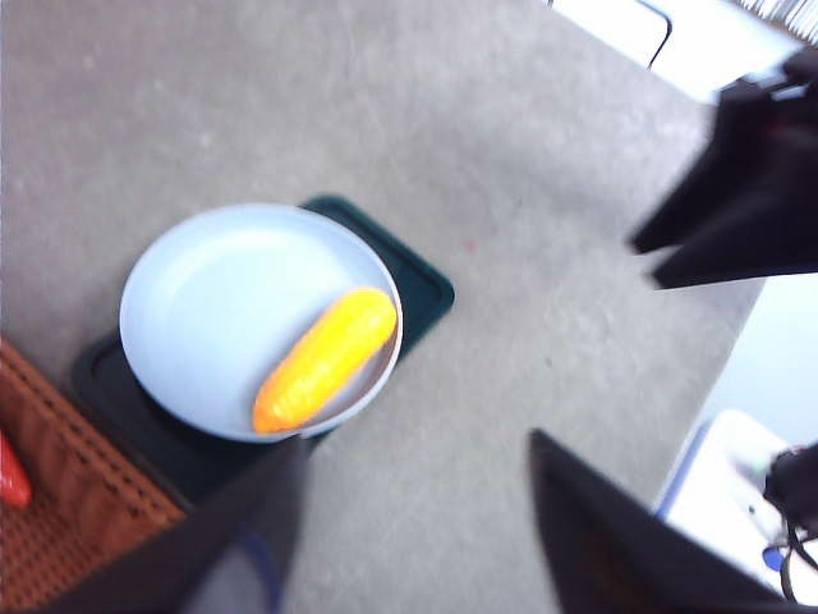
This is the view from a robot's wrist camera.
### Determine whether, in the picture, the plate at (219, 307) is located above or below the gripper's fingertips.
Above.

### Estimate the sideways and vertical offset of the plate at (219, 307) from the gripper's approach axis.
Left 15.8 centimeters, down 8.9 centimeters.

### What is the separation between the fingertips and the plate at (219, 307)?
~37.1 centimeters.

